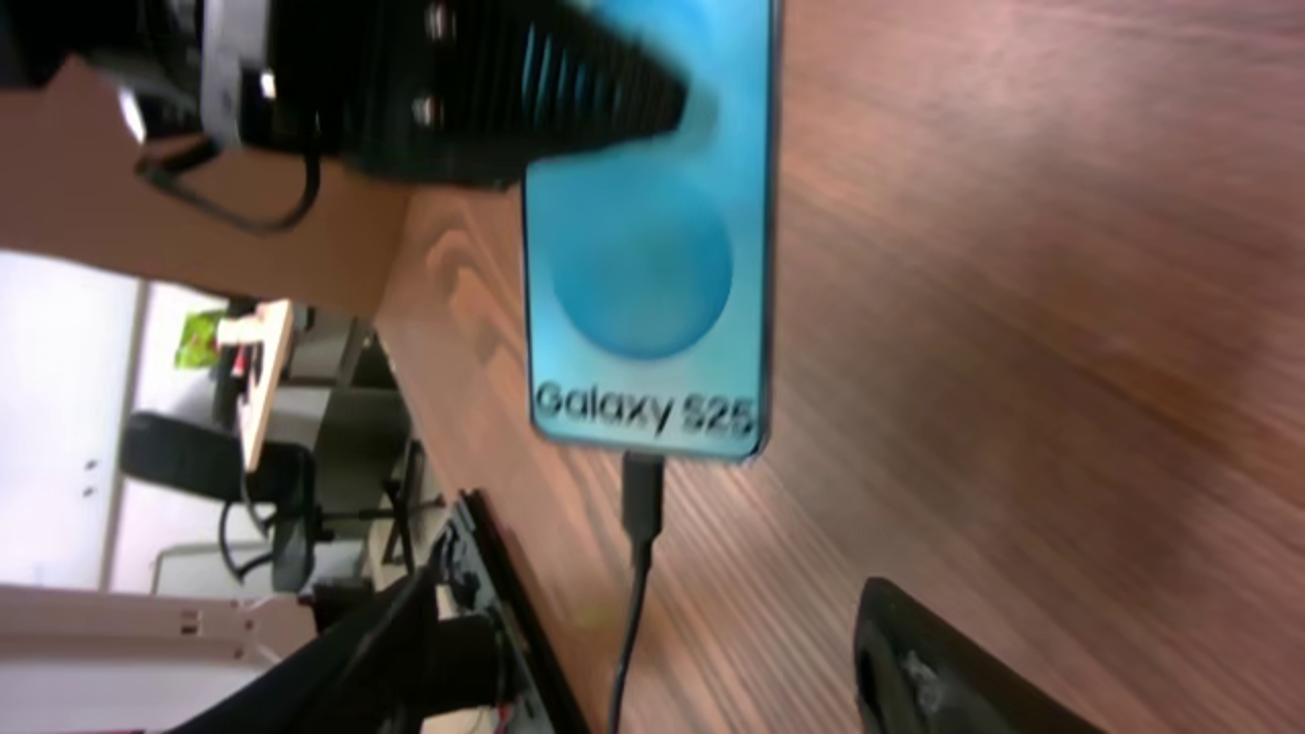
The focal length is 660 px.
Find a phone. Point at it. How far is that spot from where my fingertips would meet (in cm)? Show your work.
Where the fingertips would meet: at (644, 607), depth ≈ 9.5 cm
Phone: at (649, 211), depth ≈ 16.6 cm
Forward = object depth - fingertip depth = 16.6 - 9.5 = 7.1 cm
Right of the fingertips ≈ 0.1 cm
Down from the fingertips ≈ -7.3 cm
Total distance = √(forward² + right² + down²) = √(7.1² + 0.1² + (-7.3)²) = 10.2 cm
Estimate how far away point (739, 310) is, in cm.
16.3
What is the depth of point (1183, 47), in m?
0.216
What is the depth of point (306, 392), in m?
2.290
